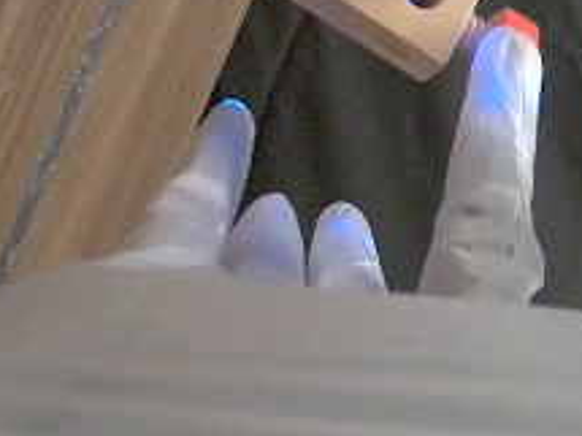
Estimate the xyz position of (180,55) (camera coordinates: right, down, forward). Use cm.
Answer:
(-8.2, -11.9, 50.2)

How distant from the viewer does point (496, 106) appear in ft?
0.444

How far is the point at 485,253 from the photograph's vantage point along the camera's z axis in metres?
0.122

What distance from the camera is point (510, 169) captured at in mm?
128

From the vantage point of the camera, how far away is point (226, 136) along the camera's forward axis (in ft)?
0.519

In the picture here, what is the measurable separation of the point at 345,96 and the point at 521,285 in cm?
51.2

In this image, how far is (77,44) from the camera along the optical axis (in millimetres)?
355

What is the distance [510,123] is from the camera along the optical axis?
0.133 meters

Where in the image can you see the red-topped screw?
[515, 23]

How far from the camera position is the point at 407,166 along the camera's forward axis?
614 millimetres

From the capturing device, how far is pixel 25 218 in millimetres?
390

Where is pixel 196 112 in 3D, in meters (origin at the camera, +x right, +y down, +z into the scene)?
(-0.084, -0.094, 0.609)
